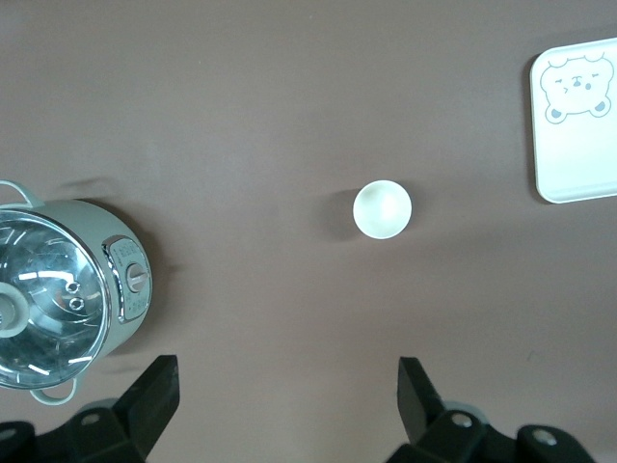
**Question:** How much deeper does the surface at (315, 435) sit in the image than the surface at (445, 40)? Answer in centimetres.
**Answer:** 9.9

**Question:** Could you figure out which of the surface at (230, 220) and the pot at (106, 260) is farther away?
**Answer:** surface at (230, 220)

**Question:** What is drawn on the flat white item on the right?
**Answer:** A cartoon bear

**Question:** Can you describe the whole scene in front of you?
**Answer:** I'm looking down at a plain greyish surface with a pale electric pot on the left, a small round white object near the middle and a white tray on the right. The black fingers of my gripper show along the bottom edge.

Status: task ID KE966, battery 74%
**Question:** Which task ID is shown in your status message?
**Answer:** KE966

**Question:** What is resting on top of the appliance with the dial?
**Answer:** A clear lid with a round knob is on top of the appliance.

